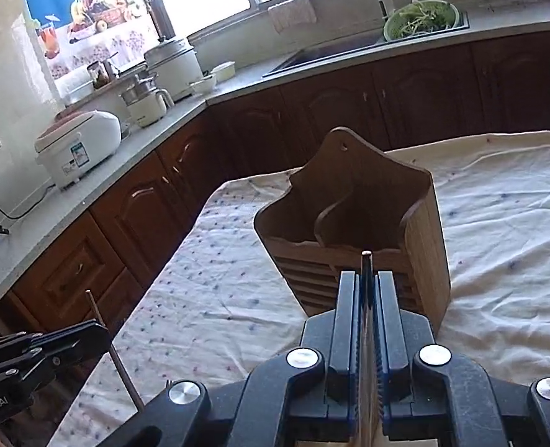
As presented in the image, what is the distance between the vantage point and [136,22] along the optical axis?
2.04m

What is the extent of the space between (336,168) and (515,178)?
0.28 meters

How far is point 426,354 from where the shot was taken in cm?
7.6

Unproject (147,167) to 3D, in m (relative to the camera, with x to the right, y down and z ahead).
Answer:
(-0.464, -0.185, 1.312)

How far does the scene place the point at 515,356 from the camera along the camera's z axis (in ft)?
0.86

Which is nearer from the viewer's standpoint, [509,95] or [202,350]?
[202,350]

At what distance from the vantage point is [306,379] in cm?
7.7

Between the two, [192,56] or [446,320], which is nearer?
[446,320]

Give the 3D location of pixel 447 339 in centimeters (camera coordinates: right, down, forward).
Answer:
(15.1, 11.0, 31.2)

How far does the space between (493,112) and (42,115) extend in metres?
1.85

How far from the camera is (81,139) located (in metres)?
1.25

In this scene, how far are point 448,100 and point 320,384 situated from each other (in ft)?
4.22

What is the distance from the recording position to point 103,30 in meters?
1.84

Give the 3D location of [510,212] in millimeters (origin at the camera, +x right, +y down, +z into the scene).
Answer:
(277, -9, 392)

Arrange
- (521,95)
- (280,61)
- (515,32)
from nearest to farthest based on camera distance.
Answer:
(515,32) < (521,95) < (280,61)

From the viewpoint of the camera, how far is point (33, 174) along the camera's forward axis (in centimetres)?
142.4

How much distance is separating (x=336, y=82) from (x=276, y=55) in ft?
2.43

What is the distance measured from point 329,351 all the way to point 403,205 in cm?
24.5

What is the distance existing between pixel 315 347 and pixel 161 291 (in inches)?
20.93

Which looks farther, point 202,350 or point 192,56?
point 192,56

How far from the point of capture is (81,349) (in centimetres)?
19.6

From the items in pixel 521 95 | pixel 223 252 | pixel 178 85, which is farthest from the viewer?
pixel 178 85

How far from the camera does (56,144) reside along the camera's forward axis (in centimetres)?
119.8
